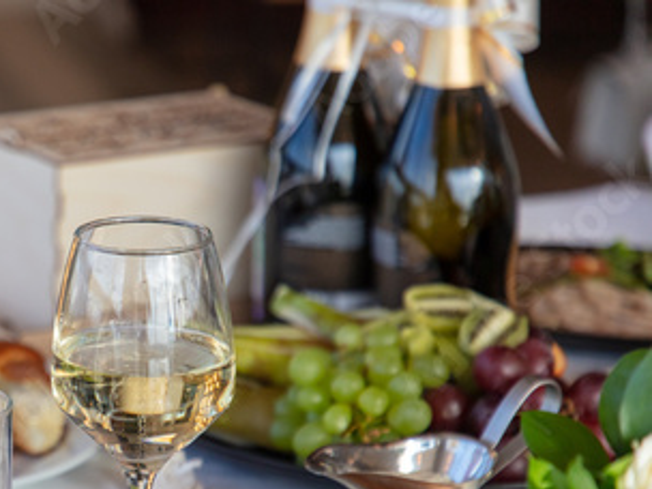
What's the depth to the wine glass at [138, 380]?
That's 88.1 cm.
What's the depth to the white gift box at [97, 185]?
That's 134.2 cm.
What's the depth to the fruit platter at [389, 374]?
That's 109.2 cm.
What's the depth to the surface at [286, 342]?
That's 115.9 cm.
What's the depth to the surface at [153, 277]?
That's 87.2 cm.
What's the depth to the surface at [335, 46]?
That's 131.1 cm.
